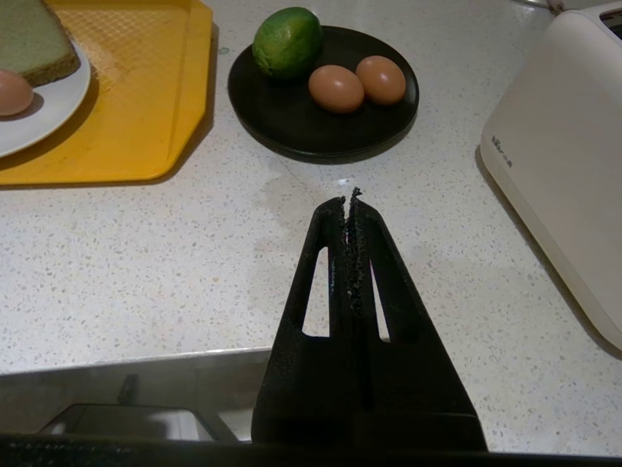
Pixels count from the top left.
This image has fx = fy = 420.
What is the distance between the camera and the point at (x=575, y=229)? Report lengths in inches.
Around 12.6 in.
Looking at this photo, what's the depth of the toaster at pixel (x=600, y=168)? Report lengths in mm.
Around 287 mm.
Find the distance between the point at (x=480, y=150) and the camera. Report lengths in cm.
Around 43.7 cm.
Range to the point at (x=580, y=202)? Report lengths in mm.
Around 309 mm.
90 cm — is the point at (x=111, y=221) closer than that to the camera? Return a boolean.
True
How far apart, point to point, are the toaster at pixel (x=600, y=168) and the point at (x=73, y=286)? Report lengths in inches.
Around 15.9 in.
